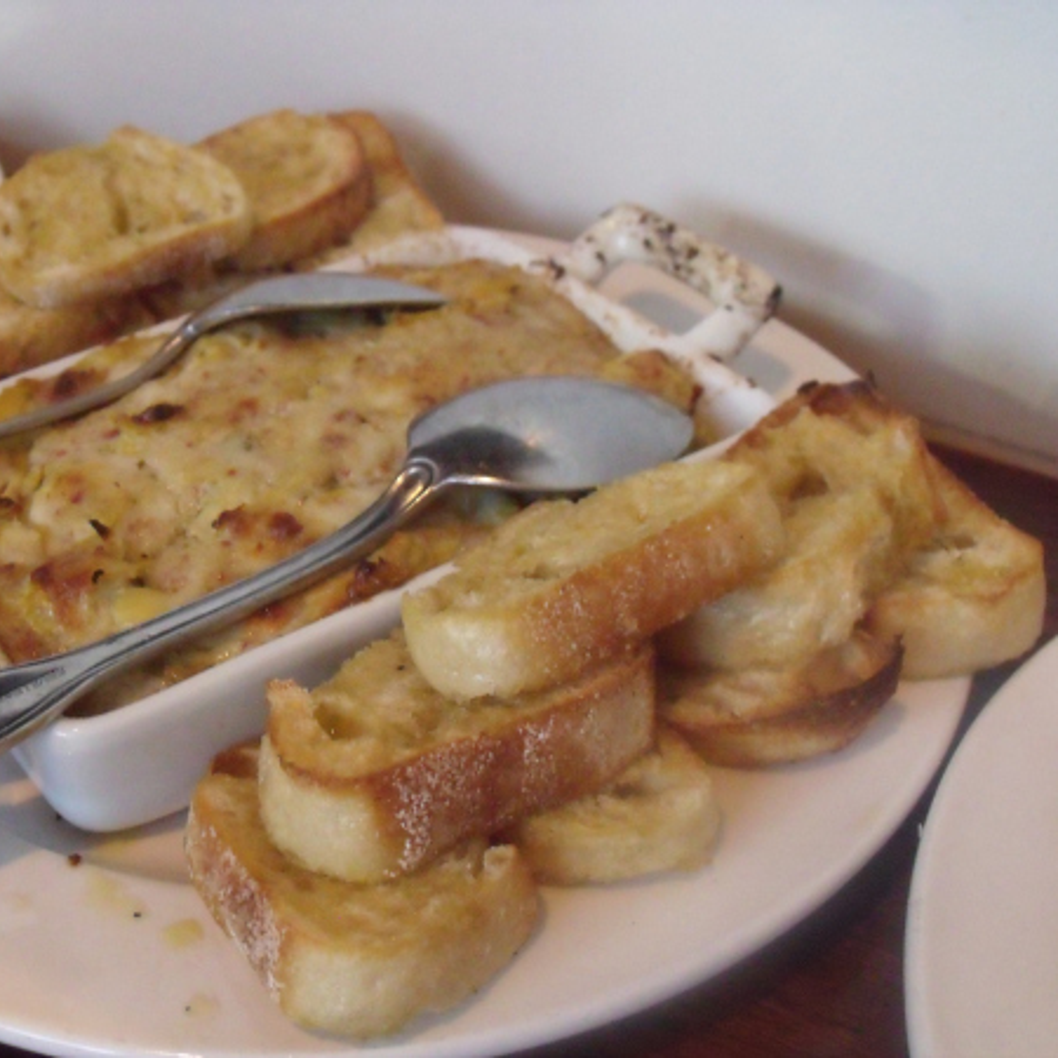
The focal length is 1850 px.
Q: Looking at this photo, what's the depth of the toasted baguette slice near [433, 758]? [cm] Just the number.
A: 36.2
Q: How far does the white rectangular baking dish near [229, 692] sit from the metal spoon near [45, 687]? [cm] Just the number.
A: 3.9
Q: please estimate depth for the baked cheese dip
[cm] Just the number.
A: 44.1
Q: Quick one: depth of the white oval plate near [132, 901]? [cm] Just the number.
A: 37.2
